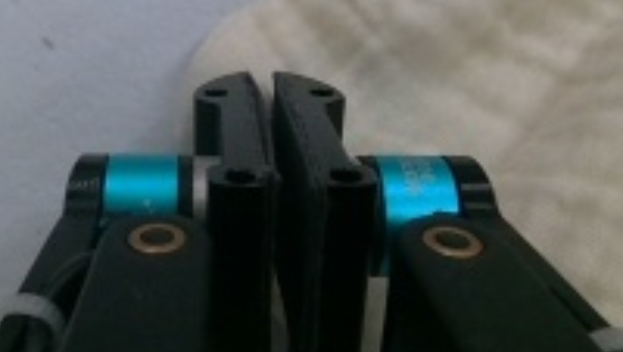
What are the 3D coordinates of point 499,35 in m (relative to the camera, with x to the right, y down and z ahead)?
(0.036, -0.027, 0.135)

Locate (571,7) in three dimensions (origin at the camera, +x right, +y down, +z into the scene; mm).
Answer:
(51, -34, 141)

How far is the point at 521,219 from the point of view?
0.123m

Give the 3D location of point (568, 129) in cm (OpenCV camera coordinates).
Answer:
(4.6, -0.9, 13.2)

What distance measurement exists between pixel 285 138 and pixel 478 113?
5.1 cm

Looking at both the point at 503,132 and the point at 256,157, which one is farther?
the point at 503,132

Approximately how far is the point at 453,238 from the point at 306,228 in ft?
0.052

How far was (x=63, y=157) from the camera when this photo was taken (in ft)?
0.358

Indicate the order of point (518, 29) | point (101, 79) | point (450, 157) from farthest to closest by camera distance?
point (518, 29) > point (101, 79) > point (450, 157)

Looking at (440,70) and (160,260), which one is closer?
(160,260)

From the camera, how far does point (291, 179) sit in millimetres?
87

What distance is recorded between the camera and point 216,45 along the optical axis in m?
0.122

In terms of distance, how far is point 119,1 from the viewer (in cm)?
12.0

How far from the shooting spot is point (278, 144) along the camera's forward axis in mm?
94

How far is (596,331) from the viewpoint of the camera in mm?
71

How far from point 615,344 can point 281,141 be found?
0.044 meters

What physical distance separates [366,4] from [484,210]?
5.9cm

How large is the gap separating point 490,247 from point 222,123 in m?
0.035

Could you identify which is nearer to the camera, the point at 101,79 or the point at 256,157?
the point at 256,157

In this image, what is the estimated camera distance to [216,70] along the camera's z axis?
11.9cm

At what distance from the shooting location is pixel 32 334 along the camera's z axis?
0.063 metres

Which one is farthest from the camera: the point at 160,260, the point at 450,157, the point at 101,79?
the point at 101,79

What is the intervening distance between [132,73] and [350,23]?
42 millimetres
